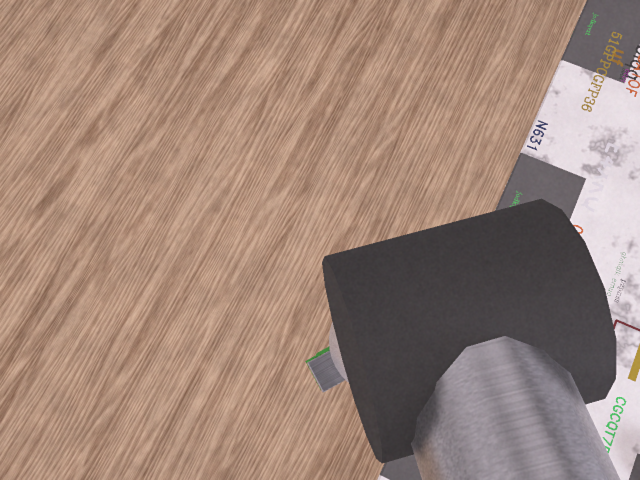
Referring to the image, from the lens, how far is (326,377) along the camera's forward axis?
472 mm

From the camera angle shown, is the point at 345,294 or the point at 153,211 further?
the point at 153,211

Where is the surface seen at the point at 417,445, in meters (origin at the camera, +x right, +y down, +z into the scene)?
(0.033, 0.069, 0.282)

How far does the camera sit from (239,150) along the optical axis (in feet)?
6.302

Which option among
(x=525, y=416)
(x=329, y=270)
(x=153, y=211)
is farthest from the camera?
(x=153, y=211)

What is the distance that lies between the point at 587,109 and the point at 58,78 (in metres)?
1.447

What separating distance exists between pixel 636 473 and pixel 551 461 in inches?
22.58

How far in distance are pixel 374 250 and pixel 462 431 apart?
0.073 m

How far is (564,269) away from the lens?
282 mm

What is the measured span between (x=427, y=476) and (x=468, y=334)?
48 mm

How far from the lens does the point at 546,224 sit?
0.294m

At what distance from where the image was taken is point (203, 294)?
5.878 feet

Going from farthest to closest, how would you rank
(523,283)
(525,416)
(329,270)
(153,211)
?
(153,211) > (329,270) > (523,283) > (525,416)

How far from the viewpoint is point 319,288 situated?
1794 millimetres

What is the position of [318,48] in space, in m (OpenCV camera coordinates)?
(-0.004, -0.462, 2.023)

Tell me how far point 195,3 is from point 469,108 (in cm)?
72.4

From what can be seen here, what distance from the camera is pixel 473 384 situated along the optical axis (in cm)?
26.8

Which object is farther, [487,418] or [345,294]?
[345,294]

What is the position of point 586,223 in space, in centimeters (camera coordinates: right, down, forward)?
(27.1, -1.7, 85.2)

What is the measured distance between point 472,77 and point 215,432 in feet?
3.305

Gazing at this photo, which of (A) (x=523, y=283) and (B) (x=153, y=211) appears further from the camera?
(B) (x=153, y=211)

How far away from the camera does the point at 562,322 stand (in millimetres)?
279

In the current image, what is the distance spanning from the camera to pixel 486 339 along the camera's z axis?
276 mm
